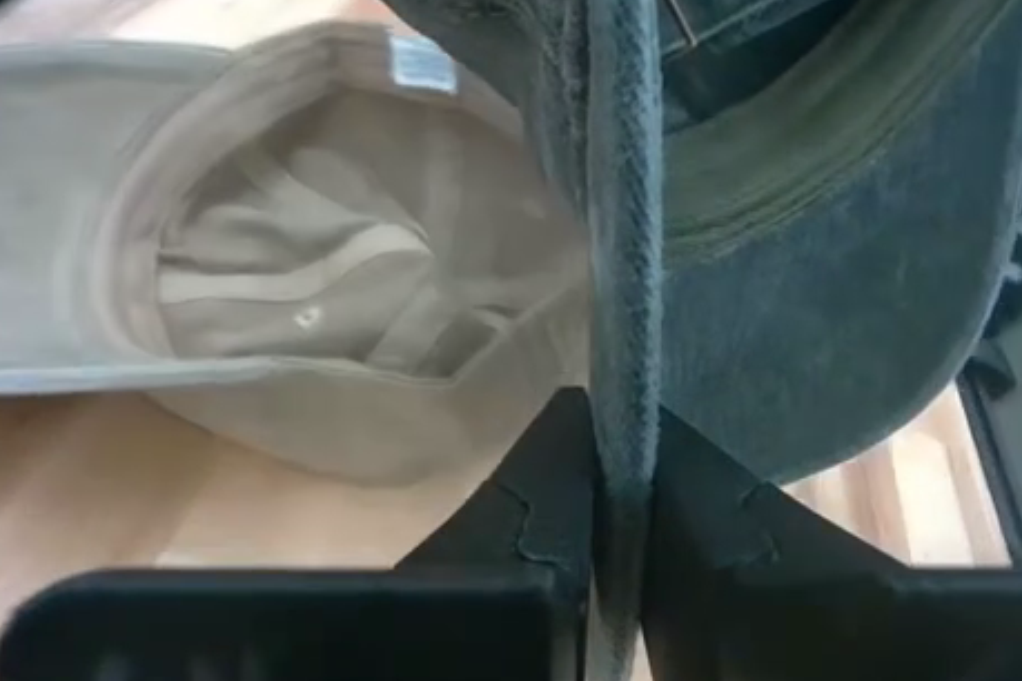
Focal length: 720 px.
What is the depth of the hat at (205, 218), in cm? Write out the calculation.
Physical size ≈ 13.0 cm
Opposite edges: (205, 52), (205, 426)
Apparent size = 426 − 52 = 374 px
Distance from the camera = focal length × physical size ÷ apparent size = 720 × 13.0 ÷ 374 = 25.0 cm
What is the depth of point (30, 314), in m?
0.217
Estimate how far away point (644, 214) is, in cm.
7.6
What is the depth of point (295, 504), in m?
0.231
